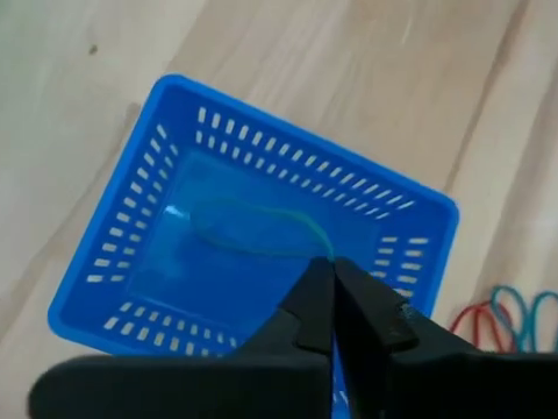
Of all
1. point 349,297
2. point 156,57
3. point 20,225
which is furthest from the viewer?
point 156,57

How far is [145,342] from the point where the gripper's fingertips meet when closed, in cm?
9.0

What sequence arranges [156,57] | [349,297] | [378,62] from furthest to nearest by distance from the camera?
[378,62]
[156,57]
[349,297]

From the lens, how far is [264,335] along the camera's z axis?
6.3cm

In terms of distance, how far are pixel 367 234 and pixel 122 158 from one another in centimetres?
14.4

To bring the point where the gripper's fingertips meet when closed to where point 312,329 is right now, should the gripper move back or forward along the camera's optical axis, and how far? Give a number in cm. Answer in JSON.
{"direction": "back", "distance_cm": 4.5}

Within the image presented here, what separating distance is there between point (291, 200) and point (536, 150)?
0.638ft

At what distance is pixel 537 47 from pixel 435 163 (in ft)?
0.453

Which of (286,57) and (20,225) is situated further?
(286,57)

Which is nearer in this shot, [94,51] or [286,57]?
[94,51]

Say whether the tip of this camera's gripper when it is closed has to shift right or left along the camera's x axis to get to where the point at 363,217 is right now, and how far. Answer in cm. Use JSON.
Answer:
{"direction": "right", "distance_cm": 3.7}

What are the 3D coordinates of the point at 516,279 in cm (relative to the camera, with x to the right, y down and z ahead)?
(16.6, 4.9, 25.4)

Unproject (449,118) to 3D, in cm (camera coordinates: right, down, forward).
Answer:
(11.8, -6.3, 25.7)

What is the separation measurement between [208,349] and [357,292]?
12.0 cm

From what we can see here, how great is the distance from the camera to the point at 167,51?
0.219m

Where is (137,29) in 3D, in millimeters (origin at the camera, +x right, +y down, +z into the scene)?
(-80, -102, 217)

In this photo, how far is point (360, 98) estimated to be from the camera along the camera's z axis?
243 millimetres

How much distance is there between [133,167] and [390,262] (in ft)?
0.466

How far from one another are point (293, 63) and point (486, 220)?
0.550ft

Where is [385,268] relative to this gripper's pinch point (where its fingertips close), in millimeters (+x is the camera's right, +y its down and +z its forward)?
(47, 14, 105)

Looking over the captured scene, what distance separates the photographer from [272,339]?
0.061 m

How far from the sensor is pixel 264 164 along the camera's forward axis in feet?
0.680

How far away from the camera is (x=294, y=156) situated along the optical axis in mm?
187

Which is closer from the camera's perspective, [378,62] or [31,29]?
[31,29]

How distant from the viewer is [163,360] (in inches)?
1.40

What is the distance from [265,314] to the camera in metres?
0.213

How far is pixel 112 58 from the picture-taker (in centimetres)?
21.2
